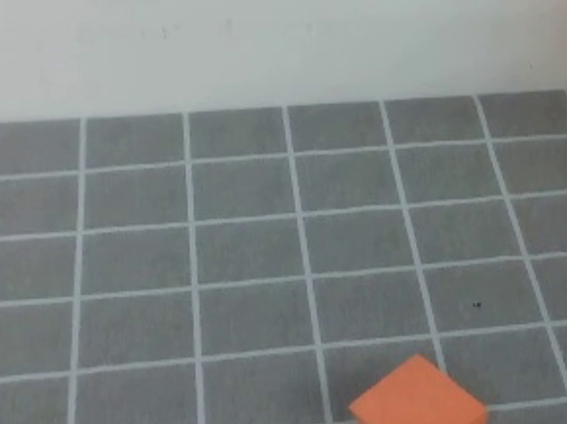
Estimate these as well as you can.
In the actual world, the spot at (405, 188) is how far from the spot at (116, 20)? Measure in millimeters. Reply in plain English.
About 160 mm apart.
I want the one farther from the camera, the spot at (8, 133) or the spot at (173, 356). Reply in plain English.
The spot at (8, 133) is more distant.
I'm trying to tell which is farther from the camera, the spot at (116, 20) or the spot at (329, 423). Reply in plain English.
The spot at (116, 20) is the more distant one.
